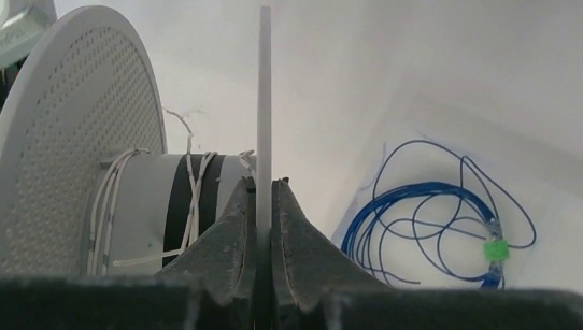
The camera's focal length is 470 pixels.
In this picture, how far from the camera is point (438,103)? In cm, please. Depth: 46.6cm.
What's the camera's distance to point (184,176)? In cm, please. I'd say 16.8cm.
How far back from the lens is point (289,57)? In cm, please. That's 52.7cm.
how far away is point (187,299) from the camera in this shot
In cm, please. Depth: 3.3cm.
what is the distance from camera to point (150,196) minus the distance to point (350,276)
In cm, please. Point (150,196) is farther by 8.6cm.
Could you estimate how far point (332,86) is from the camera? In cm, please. I'd say 50.2cm.
